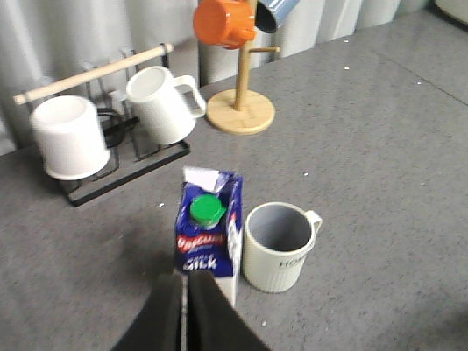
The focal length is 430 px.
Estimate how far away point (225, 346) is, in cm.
7.7
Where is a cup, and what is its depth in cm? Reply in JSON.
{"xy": [280, 231], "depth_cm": 58.4}
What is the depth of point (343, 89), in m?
0.87
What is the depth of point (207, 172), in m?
0.45
